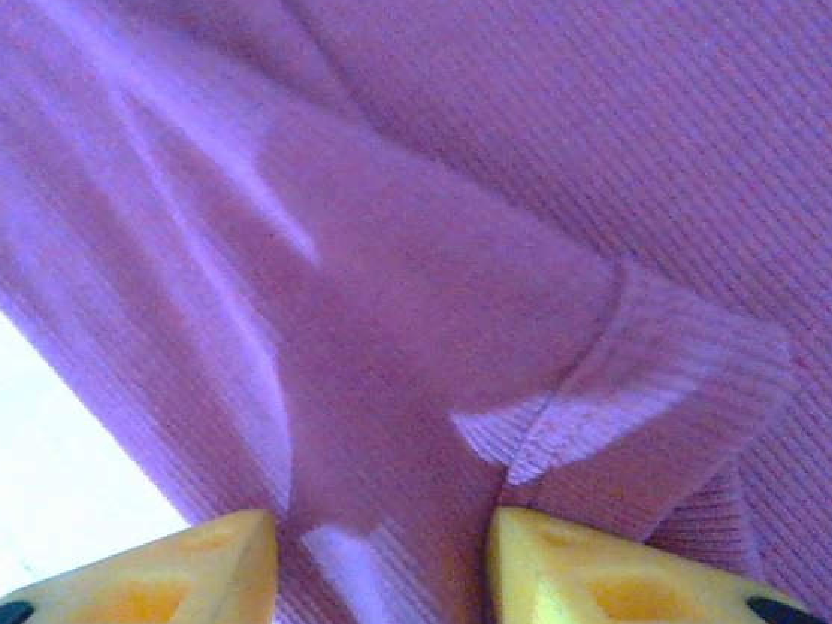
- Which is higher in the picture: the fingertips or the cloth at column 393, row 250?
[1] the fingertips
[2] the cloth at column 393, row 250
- [2]
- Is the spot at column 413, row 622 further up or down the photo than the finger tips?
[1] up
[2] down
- [2]
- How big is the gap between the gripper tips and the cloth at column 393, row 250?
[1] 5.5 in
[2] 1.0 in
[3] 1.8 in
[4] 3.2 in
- [3]
